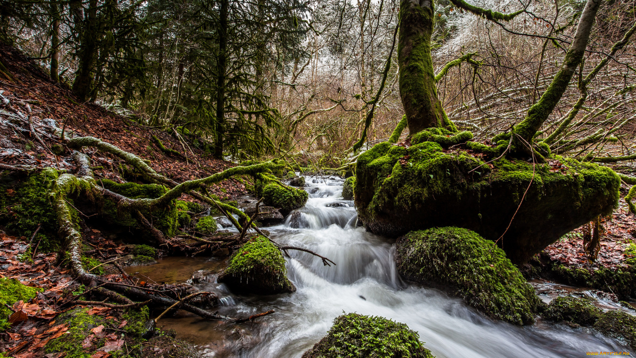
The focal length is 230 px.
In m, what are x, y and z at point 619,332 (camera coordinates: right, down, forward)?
(3.45, 1.75, 2.61)

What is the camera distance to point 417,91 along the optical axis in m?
4.28

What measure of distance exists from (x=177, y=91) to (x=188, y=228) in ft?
23.4

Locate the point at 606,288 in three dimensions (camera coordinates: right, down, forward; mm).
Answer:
(4827, 1838, 3824)

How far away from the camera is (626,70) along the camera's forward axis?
5.24 metres

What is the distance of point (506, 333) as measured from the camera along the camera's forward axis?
275 cm

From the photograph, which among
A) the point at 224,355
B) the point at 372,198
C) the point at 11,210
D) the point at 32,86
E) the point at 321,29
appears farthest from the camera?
the point at 321,29

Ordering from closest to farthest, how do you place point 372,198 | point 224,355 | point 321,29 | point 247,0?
1. point 224,355
2. point 372,198
3. point 247,0
4. point 321,29

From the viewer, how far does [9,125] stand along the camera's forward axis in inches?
141

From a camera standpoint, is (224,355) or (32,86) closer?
(224,355)

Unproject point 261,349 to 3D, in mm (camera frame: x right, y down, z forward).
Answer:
(-592, 1784, 2396)

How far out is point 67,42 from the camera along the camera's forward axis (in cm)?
557

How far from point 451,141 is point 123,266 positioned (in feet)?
17.3

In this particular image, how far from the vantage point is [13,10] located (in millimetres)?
5281

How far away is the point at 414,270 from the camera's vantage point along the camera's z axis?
3.59m

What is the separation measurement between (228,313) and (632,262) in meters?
6.69

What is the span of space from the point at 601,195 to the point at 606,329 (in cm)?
172

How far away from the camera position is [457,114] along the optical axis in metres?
7.36

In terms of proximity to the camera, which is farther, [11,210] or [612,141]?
[612,141]

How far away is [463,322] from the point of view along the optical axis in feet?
9.78

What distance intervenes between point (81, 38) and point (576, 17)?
10721mm

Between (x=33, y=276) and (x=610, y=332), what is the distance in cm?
605

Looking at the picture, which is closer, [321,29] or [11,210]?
[11,210]
